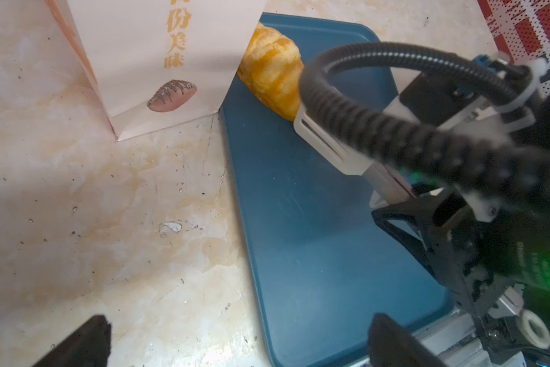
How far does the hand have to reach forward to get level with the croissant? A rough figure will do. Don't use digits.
Eight inches.
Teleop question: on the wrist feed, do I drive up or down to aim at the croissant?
Up.
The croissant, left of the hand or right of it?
Right.
